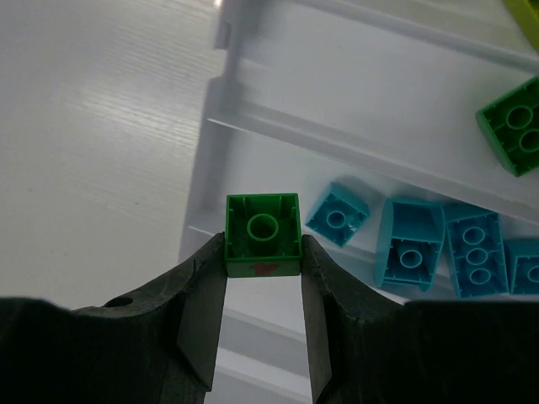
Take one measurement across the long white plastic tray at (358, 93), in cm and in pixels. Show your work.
Physical size ≈ 18.3 cm
Opposite edges: (200, 143), (486, 143)
Apparent size = 486 − 200 = 286 px
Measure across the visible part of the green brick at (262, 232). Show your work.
Physical size ≈ 3.5 cm
Opposite edges: (261, 194), (264, 276)
Apparent size = √((264 − 261)² + (276 − 194)²) = 82 px
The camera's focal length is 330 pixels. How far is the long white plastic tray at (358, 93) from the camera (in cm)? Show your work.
Distance from the camera = focal length × physical size / apparent size = 330 × 18.3 / 286 = 21.1 cm
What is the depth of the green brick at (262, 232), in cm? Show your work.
Distance from the camera = focal length × physical size / apparent size = 330 × 3.5 / 82 = 14.1 cm
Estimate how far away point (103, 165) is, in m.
0.27
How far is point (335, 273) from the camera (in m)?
0.10
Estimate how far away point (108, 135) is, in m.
0.26
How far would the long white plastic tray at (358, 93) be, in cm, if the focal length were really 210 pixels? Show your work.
Distance from the camera = focal length × physical size / apparent size = 210 × 18.3 / 286 = 13.4 cm
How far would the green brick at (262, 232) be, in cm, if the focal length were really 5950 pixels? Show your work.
Distance from the camera = focal length × physical size / apparent size = 5950 × 3.5 / 82 = 254.0 cm
